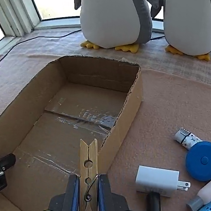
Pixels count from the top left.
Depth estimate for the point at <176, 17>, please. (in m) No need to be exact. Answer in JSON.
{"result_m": 0.32}
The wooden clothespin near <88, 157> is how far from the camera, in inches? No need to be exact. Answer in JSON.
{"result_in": 5}
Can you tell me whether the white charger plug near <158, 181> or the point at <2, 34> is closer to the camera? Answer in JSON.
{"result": "white charger plug near <158, 181>"}
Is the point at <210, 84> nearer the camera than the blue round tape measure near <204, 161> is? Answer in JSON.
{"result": false}
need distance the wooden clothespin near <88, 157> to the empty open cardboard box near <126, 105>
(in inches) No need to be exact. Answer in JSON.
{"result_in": 4}
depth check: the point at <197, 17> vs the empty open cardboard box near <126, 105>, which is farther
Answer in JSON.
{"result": "point at <197, 17>"}
